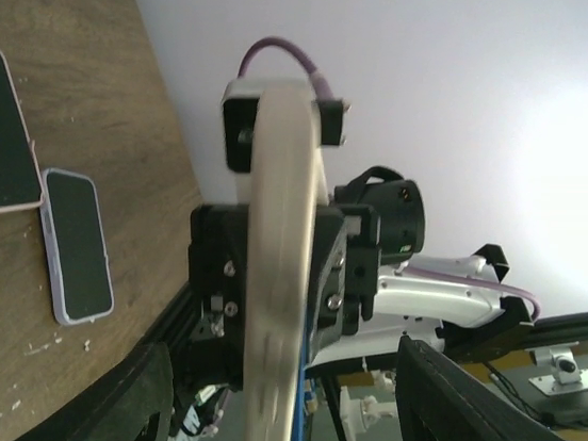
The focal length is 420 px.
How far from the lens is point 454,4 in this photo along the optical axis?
683mm

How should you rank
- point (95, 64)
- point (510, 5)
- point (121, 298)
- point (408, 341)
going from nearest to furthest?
point (408, 341) < point (121, 298) < point (95, 64) < point (510, 5)

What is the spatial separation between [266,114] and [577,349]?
0.97 metres

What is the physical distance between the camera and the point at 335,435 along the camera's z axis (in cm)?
149.3

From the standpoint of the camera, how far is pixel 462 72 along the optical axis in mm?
713

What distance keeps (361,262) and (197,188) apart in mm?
577

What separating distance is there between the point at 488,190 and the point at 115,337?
0.66m

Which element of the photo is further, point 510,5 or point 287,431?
point 510,5

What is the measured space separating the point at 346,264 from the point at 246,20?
0.63m

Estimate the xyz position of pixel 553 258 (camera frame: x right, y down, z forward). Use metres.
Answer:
(0.488, 0.071, 0.795)

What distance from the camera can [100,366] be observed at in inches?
16.66

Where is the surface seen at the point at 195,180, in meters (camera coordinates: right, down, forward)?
(-0.182, -0.074, 0.764)

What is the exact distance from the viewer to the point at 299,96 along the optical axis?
0.09 m

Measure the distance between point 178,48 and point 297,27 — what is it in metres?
0.22

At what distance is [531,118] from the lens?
72.2 centimetres

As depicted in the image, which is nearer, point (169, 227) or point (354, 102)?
point (169, 227)

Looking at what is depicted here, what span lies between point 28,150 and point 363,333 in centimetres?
40.4

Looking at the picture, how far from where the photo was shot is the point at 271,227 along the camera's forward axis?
8.0 cm

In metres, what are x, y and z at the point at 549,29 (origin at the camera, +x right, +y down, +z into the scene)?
(0.414, -0.311, 0.678)

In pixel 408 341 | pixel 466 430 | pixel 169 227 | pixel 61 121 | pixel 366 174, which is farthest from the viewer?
pixel 169 227

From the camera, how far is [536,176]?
29.56 inches

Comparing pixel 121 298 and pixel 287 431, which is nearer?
pixel 287 431

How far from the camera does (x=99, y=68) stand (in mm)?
539
